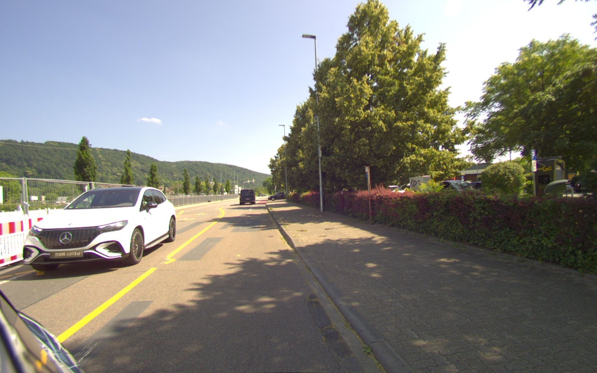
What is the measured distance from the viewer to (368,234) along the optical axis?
8746 mm

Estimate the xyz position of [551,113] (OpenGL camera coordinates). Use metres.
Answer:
(14.05, 3.81, -16.93)

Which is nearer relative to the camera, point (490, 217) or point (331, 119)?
point (490, 217)

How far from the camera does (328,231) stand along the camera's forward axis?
1011 centimetres

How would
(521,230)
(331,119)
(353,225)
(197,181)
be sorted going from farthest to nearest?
(197,181) > (331,119) > (353,225) > (521,230)

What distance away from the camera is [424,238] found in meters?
7.52

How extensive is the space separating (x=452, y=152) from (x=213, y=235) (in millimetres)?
12289

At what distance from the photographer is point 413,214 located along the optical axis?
338 inches

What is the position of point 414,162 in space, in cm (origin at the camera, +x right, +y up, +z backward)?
(537, 100, -1375)

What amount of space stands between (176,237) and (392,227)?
677 centimetres

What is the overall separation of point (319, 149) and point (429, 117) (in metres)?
6.30

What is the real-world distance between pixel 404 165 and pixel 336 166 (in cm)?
315

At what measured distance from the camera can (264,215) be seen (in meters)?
20.0

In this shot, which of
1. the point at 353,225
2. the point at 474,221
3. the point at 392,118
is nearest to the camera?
the point at 474,221

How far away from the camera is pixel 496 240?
229 inches

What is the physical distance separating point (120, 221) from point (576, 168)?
22.6m

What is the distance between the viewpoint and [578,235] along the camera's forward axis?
4.35 m

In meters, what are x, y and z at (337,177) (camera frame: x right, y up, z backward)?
(2.60, 0.44, -18.42)

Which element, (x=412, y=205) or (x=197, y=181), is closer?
(x=412, y=205)

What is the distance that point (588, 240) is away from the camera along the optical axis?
4.22 meters

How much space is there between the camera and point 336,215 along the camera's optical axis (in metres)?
15.3

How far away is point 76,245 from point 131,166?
28.4 metres

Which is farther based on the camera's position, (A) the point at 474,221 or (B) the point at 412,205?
(B) the point at 412,205
